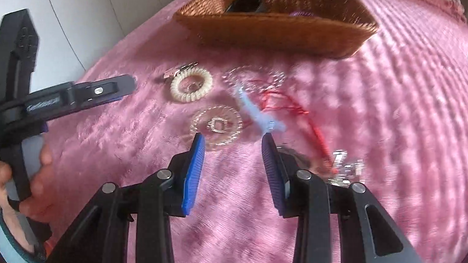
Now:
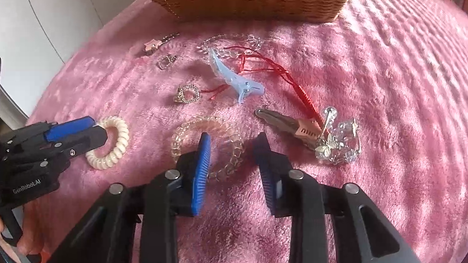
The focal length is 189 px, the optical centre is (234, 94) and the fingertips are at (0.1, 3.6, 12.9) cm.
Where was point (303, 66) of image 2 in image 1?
[321, 105]
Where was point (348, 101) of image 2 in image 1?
[357, 142]
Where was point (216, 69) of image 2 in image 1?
[241, 104]
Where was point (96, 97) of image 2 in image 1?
[121, 115]
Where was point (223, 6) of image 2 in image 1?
[248, 37]
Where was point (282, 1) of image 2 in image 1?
[304, 37]
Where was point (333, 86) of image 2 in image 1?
[345, 127]
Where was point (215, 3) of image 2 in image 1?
[241, 34]
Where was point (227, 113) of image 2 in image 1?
[250, 147]
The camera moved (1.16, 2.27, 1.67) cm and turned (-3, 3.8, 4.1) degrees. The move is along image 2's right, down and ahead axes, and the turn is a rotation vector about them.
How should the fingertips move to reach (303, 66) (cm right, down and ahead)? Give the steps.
Match in image 1: (321, 105)
Lens distortion: too large to triangulate
Depth by eye ≈ 16.9 cm
Right of the camera ≈ 6.5 cm
Down from the camera ≈ -2.6 cm
Offset = (right, down, depth) - fingertips = (6.5, -2.6, 16.9) - (0.1, 3.6, 12.9) = (6.4, -6.2, 4.0) cm
Would the fingertips close on that exact spot? no
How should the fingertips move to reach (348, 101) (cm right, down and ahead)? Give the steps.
Match in image 1: (357, 142)
Lens distortion: too large to triangulate
Depth by eye ≈ 13.6 cm
Right of the camera ≈ 9.4 cm
Down from the camera ≈ 0.6 cm
Offset = (right, down, depth) - fingertips = (9.4, 0.6, 13.6) - (0.1, 3.6, 12.9) = (9.3, -3.0, 0.7) cm
Would the fingertips close on that exact spot? no
